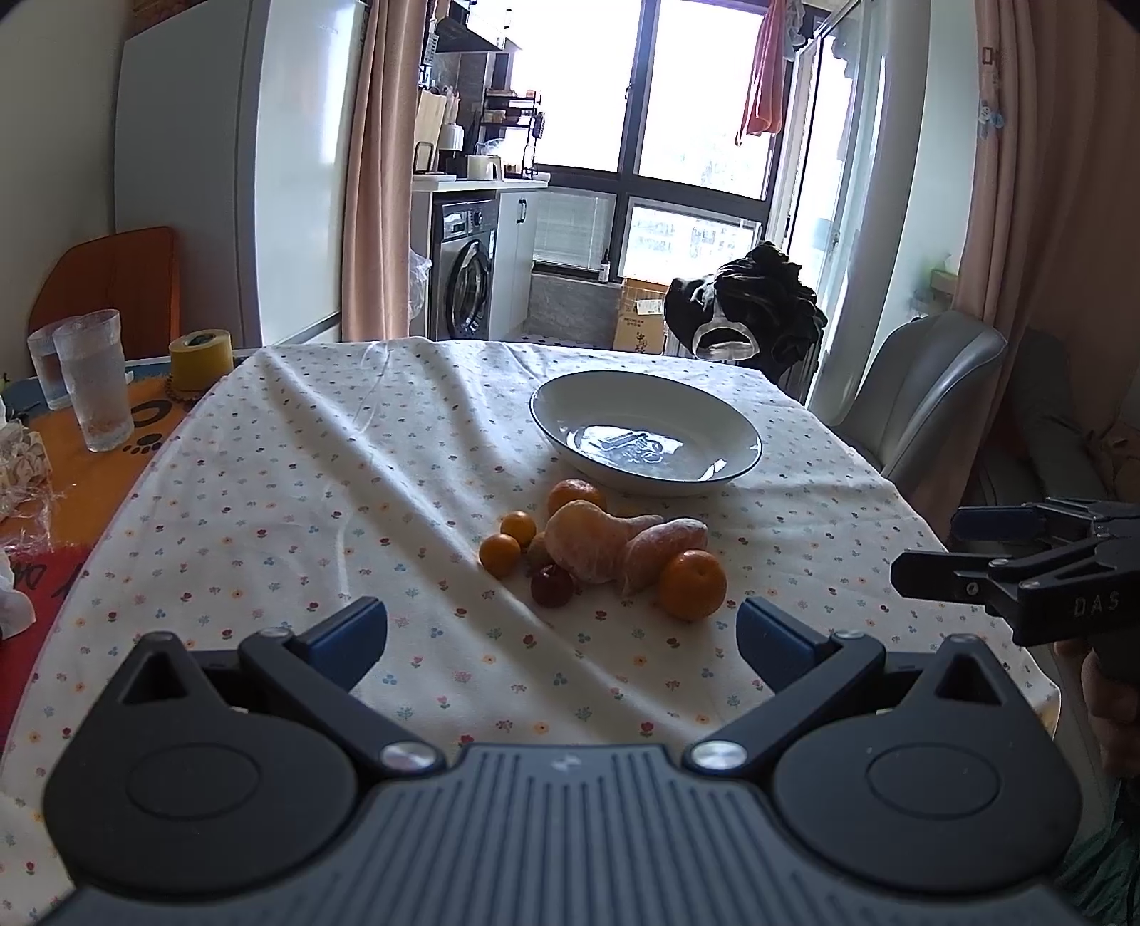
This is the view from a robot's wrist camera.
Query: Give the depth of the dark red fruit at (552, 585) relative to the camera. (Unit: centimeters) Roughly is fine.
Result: 30 cm
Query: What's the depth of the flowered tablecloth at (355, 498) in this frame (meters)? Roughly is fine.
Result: 0.37 m
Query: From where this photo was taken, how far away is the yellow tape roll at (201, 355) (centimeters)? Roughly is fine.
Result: 48 cm
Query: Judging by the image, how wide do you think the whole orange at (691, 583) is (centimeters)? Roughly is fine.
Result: 4 cm
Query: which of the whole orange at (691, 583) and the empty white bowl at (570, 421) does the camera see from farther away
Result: the empty white bowl
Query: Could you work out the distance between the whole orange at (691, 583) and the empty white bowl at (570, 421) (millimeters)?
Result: 231 mm
